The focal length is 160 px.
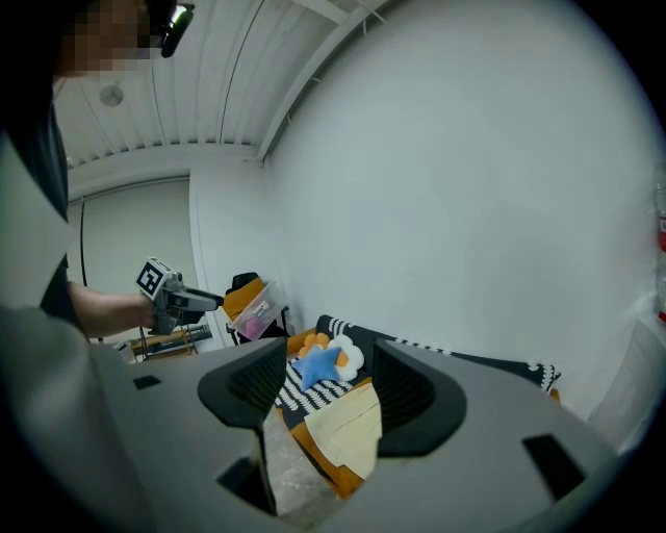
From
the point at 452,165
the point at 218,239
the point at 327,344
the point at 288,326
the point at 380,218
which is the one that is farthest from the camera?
the point at 288,326

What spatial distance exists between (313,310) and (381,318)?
866 millimetres

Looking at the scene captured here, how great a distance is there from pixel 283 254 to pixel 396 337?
166.9cm

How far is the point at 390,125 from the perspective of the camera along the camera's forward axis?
0.672 metres

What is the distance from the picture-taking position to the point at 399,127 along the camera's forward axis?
2.108ft

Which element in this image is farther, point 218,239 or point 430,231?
point 218,239

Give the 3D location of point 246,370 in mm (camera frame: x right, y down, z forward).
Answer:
(-44, 57, 65)

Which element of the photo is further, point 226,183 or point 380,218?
point 226,183

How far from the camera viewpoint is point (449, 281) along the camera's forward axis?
595 mm

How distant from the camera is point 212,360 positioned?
0.062 meters

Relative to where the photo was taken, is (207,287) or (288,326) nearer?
(207,287)

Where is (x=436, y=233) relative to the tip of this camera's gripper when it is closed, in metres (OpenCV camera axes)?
(0.468, -0.171, 0.511)

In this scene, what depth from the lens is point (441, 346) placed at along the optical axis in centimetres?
62.8

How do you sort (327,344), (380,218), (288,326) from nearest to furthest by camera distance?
(380,218) < (327,344) < (288,326)

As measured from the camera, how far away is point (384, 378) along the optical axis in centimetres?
8.2

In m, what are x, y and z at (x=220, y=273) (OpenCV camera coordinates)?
(-1.377, 0.160, 1.690)

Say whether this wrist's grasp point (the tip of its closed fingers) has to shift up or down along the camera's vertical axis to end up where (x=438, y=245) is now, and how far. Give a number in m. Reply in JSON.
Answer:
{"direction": "up", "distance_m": 0.120}

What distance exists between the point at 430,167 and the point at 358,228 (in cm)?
53.5

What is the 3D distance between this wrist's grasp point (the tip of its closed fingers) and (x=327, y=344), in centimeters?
128.8

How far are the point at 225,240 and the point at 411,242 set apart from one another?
203.7 centimetres

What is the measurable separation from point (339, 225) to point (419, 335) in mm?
865

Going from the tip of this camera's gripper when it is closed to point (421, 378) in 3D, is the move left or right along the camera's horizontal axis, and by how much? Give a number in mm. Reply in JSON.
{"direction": "right", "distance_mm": 46}

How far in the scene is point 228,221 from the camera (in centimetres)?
180.2

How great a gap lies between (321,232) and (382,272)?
0.653m

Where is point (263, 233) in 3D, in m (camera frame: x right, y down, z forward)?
(-0.946, -0.367, 2.055)

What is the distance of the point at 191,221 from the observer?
5.043ft

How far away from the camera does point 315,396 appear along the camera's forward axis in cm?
75.9
